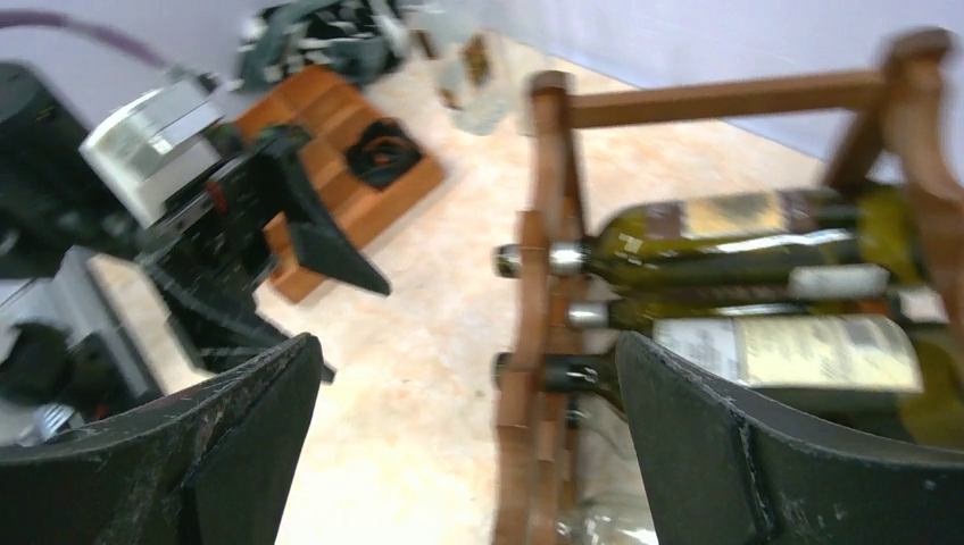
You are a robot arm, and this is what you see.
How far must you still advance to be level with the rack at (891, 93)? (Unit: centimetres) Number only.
17.3
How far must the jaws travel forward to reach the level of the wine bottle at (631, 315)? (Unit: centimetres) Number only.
13.4
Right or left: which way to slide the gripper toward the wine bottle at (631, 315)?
right
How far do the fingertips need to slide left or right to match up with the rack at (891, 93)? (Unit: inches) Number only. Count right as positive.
9.2
